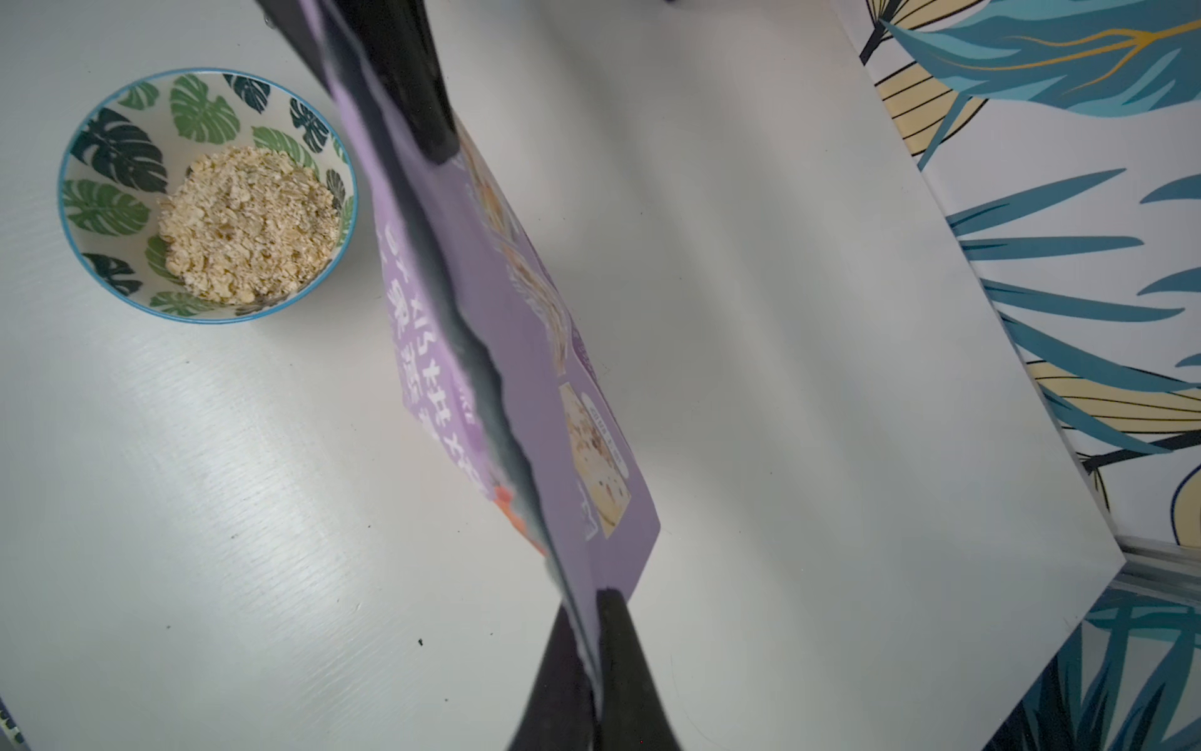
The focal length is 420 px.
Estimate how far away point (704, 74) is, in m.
0.348
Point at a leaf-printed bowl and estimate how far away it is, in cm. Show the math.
Pixel: (177, 116)
Endpoints: (207, 69), (207, 323)
Size in pixels = 323 - 69 = 254 px
Physical size ≈ 12.0 cm
Depth = focal length × physical size / size in pixels = 420 × 12.0 / 254 = 19.8 cm
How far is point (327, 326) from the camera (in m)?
0.258
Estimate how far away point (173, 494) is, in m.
0.231
